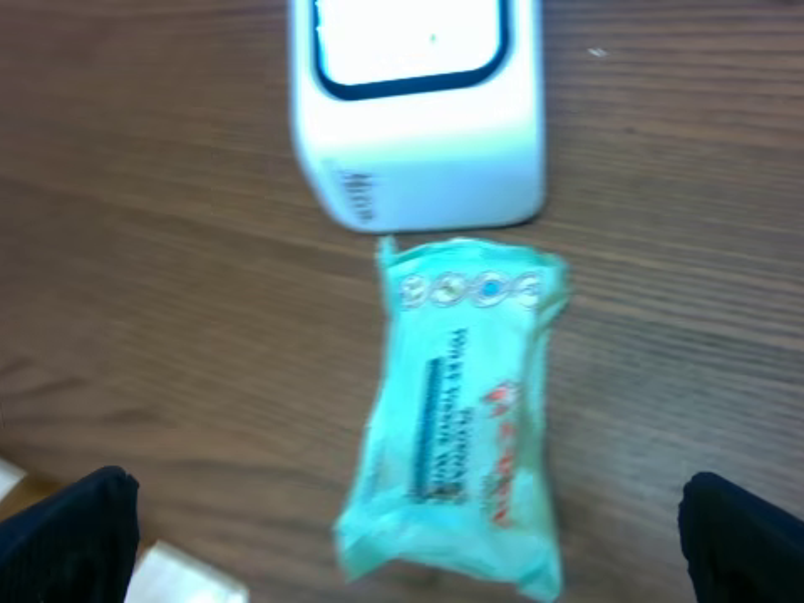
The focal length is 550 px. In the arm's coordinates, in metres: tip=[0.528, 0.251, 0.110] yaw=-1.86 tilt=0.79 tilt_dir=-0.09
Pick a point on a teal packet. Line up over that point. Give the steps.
Teal packet: at (449, 503)
Going straight down, the gripper lands at: (480, 495)
Offset right in the picture ≈ -0.011 m
Offset up in the picture ≈ -0.002 m
Picture right, in the arm's axes = (cos(yaw), sin(yaw)) = (cos(-1.86), sin(-1.86)) = (-0.285, -0.958)
Picture up, in the arm's axes = (-sin(yaw), cos(yaw)) = (0.958, -0.285)
Move = offset right * picture right + offset up * picture up = -0.011 * (-0.285, -0.958) + (-0.002) * (0.958, -0.285) = (0.001, 0.011) m
Target = tip + move = (0.528, 0.251) + (0.001, 0.011) = (0.529, 0.262) m
Length of the move = sqrt(0.001^2 + 0.011^2) = 0.011 m
Lined up to begin with (within 0.02 m)? 0.011 < 0.02, so yes
